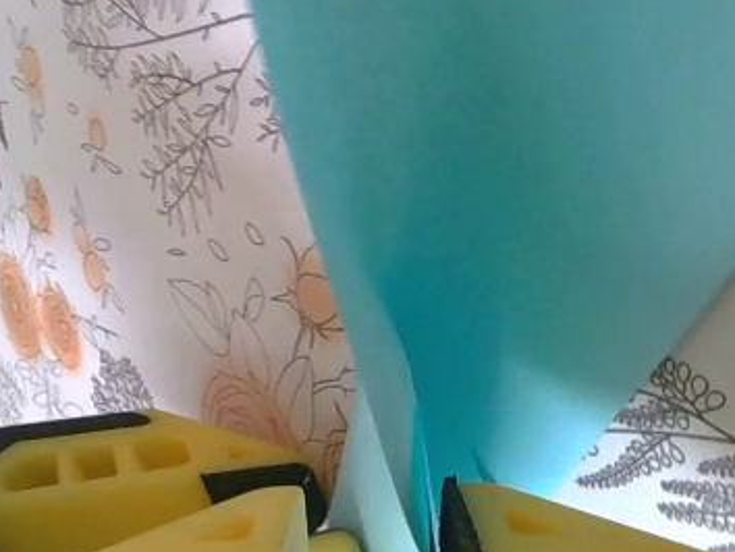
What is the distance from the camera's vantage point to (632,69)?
0.286 feet

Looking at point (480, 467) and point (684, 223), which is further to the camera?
point (480, 467)

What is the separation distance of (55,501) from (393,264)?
77mm

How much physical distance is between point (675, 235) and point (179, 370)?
0.139 meters

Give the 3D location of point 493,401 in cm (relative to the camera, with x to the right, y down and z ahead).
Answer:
(1.8, 1.8, 11.6)

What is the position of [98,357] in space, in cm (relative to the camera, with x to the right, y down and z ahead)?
(-7.9, 2.4, 24.1)

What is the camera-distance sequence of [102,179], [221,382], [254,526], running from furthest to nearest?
[102,179] → [221,382] → [254,526]

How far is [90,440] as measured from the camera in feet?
0.519

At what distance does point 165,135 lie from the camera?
177mm

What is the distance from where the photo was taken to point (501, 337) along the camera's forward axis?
0.367 feet

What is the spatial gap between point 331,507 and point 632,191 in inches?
3.50

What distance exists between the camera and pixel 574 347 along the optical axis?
0.349ft

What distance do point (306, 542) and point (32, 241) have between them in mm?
201

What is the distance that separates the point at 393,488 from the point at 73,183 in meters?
0.139

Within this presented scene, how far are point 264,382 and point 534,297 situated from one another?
0.080 meters

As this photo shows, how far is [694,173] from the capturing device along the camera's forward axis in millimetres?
87

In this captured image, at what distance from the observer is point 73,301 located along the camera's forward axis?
246 mm

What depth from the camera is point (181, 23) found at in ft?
0.527

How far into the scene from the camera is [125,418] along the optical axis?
16.7cm

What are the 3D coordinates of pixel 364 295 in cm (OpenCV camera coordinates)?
(0.0, 0.3, 12.2)

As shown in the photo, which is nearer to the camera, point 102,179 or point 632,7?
point 632,7

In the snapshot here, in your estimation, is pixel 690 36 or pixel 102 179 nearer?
pixel 690 36

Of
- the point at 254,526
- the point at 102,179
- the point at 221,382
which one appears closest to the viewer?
the point at 254,526
